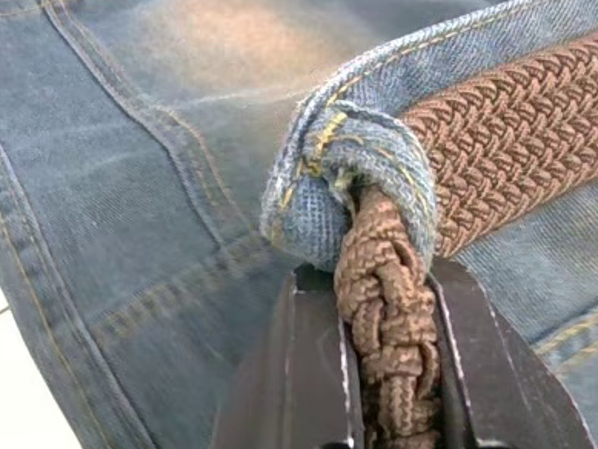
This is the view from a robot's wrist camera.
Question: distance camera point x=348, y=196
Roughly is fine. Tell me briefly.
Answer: Point x=348, y=196 sits about 0.08 m away.

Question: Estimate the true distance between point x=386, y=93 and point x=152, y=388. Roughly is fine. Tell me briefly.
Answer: Somewhere around 0.12 m.

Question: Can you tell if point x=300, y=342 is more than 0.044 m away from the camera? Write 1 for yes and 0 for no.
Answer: 1

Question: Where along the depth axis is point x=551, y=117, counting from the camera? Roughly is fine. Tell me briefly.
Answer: 0.10 m from the camera.

